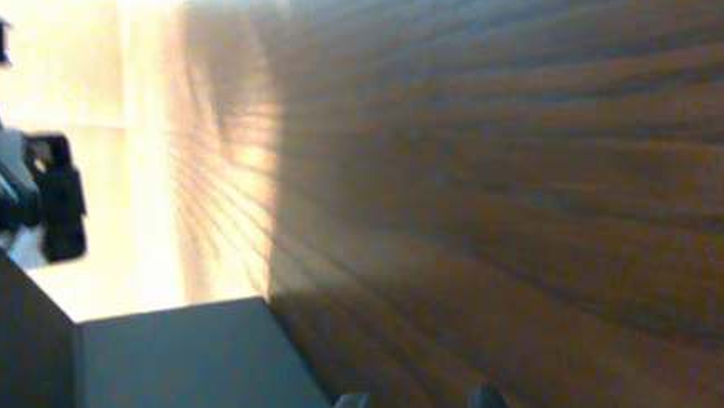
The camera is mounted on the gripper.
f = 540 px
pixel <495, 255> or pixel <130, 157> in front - pixel <495, 255>
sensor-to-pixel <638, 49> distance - 7.9 cm
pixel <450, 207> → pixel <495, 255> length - 1.8 cm
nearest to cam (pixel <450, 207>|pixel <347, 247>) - pixel <450, 207>
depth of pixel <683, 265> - 7.4 cm
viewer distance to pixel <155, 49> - 54.0 cm
